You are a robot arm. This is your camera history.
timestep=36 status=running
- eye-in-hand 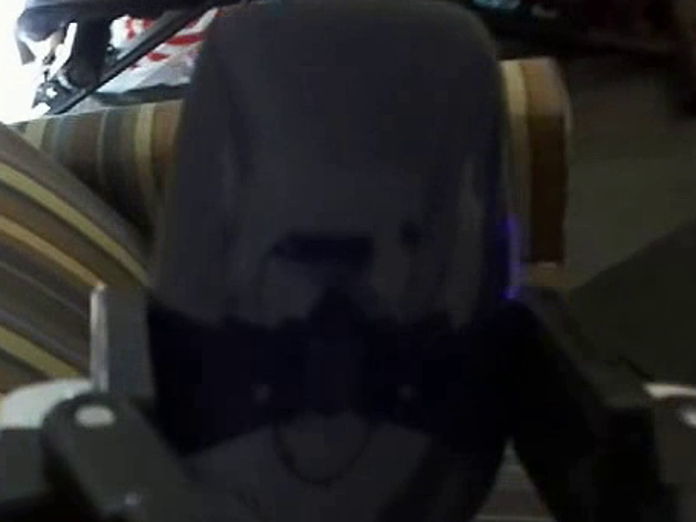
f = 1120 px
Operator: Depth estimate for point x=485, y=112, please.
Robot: 15.2cm
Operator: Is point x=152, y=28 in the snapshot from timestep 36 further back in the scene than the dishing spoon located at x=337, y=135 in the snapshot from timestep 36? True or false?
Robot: true
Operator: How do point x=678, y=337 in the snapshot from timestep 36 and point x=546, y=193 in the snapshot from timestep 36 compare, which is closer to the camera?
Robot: point x=678, y=337 in the snapshot from timestep 36
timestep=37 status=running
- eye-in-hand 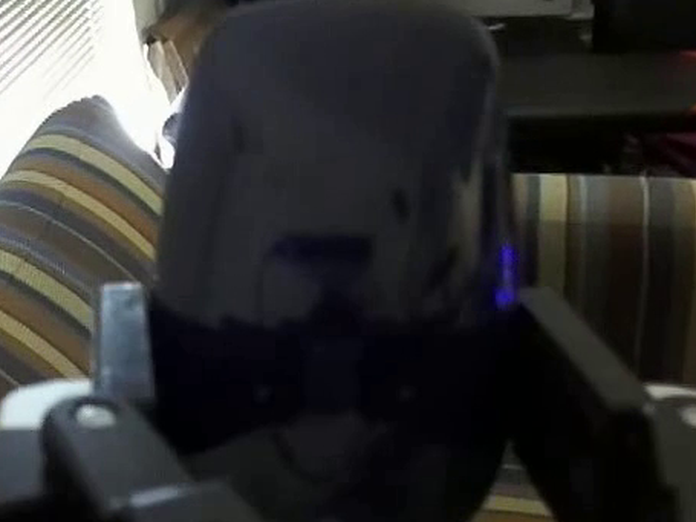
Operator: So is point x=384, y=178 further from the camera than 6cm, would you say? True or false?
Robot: true
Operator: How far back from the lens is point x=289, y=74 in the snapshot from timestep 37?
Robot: 14.8cm
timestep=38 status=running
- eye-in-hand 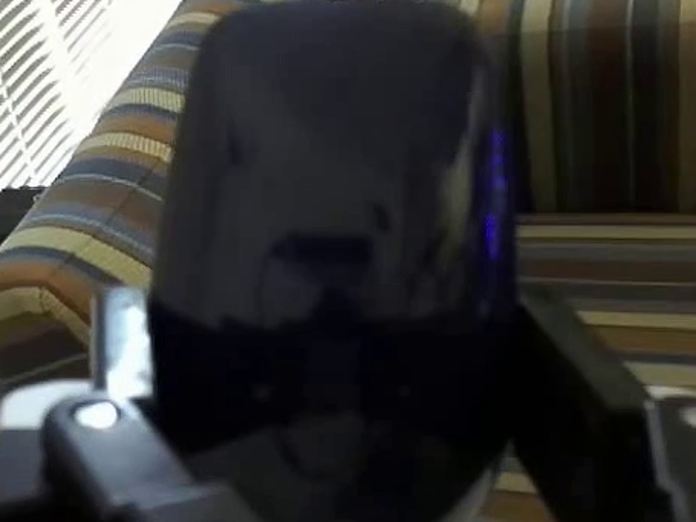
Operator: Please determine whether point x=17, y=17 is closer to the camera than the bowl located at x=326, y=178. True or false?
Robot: false
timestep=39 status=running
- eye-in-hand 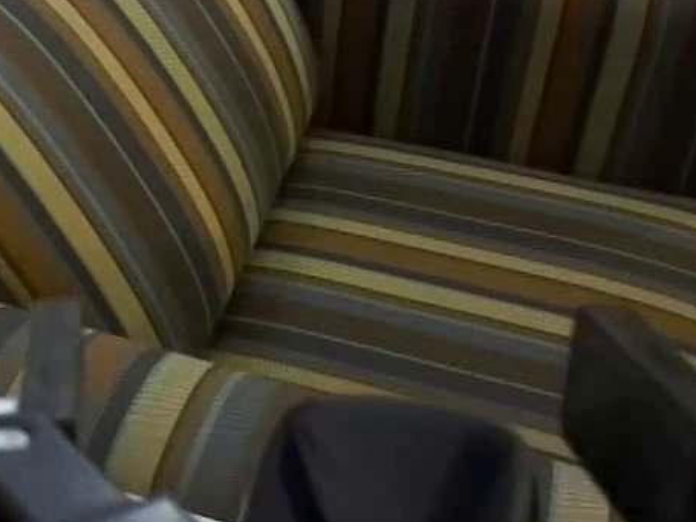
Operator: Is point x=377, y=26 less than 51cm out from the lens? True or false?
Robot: false
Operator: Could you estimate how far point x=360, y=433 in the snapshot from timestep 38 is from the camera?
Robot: 15.0cm
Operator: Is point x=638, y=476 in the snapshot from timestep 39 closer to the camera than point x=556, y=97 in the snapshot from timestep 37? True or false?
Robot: true
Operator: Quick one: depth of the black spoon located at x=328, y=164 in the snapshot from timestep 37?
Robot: 14.7cm
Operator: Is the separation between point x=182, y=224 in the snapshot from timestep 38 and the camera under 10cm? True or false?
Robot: false
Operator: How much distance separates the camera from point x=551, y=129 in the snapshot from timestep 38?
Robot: 122.7cm
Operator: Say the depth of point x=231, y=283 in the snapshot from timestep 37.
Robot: 14.7cm
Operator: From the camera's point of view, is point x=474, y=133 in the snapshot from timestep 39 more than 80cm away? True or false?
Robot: true
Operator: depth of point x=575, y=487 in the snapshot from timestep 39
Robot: 59.4cm
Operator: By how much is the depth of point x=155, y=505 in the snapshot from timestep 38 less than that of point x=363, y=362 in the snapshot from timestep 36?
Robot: 4.9cm
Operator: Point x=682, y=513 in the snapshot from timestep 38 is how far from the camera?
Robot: 10.7cm
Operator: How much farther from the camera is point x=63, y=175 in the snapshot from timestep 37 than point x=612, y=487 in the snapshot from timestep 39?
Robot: 88.1cm
